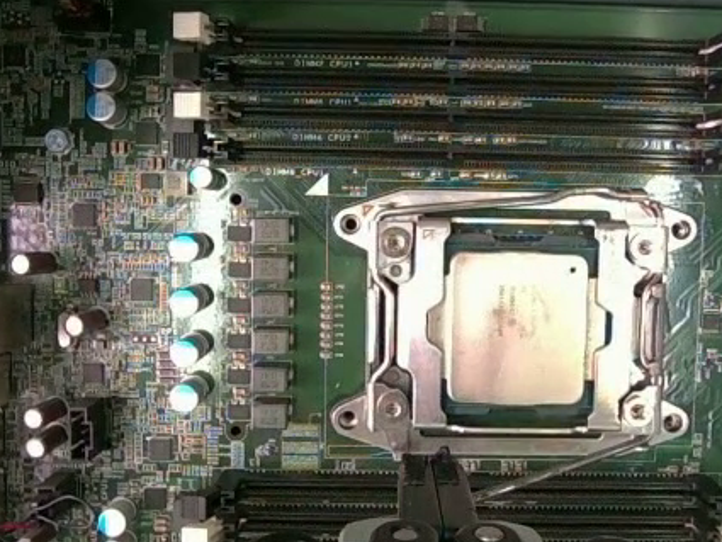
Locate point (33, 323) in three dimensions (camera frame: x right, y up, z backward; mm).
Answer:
(-94, -15, -198)

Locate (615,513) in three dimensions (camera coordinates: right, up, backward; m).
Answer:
(0.074, -0.071, -0.193)

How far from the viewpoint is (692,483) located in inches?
7.50

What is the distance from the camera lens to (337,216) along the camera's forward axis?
191mm

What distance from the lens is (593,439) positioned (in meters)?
0.19

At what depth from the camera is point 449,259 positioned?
18.7cm

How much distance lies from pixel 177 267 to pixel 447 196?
80 millimetres

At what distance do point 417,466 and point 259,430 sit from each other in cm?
5.9

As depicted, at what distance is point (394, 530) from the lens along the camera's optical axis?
0.374 feet

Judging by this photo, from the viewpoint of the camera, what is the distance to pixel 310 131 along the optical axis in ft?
0.62

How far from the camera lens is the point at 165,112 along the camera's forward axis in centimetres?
19.2

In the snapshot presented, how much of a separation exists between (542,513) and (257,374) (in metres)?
0.09

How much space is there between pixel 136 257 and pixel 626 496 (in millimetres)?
157

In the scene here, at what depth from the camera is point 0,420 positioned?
0.20m
